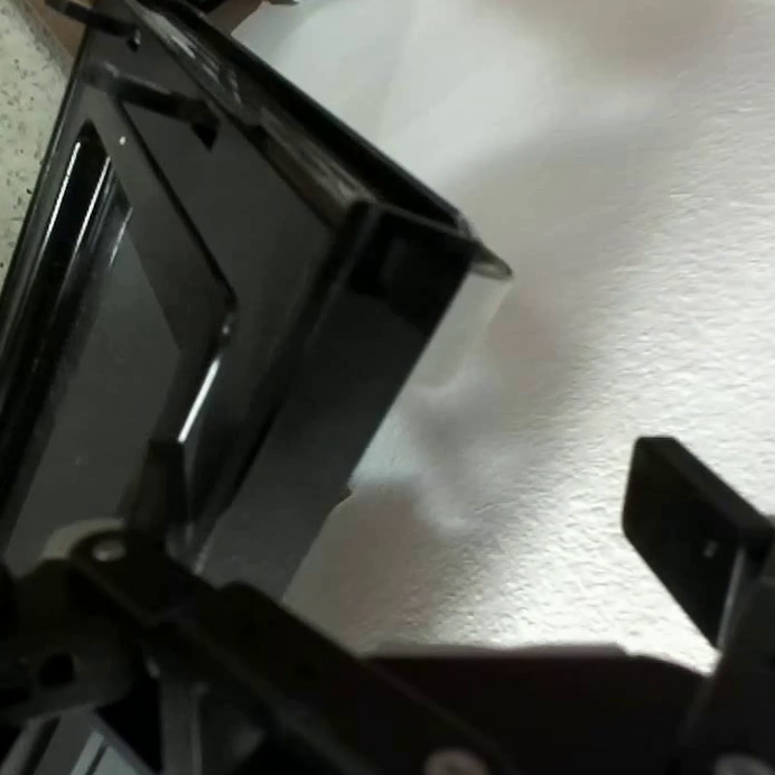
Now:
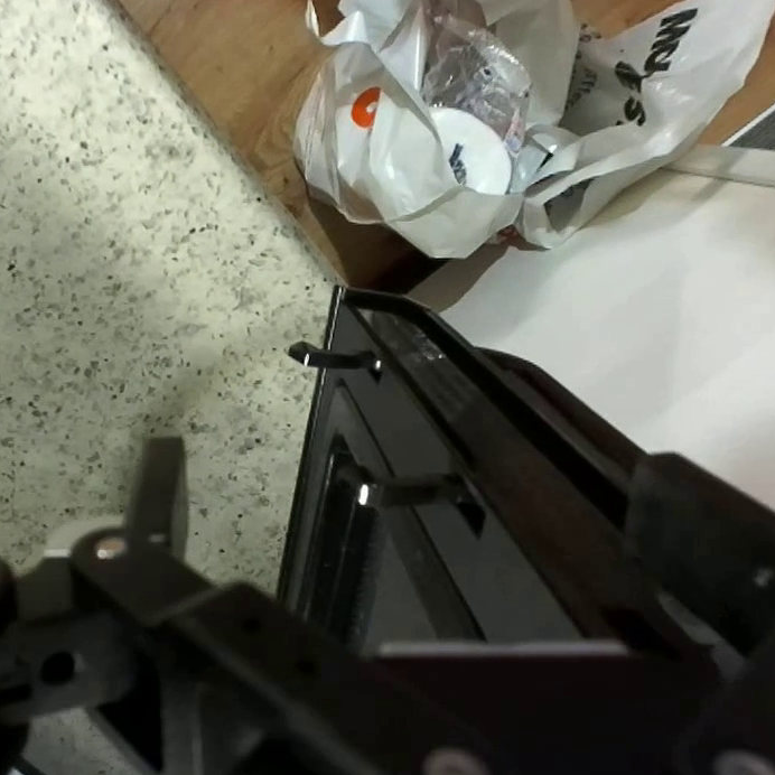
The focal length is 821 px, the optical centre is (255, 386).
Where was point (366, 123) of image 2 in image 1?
out of view
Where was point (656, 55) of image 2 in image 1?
out of view
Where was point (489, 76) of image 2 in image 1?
out of view
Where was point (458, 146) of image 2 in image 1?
out of view
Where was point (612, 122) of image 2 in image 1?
out of view
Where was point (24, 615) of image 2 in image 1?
on the gripper
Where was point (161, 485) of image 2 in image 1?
on the gripper
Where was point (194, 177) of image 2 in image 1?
out of view
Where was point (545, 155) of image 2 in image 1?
out of view
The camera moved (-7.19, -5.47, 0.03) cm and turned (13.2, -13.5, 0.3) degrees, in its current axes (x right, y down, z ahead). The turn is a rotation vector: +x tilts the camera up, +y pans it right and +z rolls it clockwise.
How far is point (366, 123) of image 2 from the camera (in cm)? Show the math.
Match in image 1: out of view, so can't triangulate
Depth by eye: about 91.0 cm
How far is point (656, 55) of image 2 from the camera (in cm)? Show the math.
Match in image 1: out of view, so can't triangulate
Depth by eye: about 91.0 cm
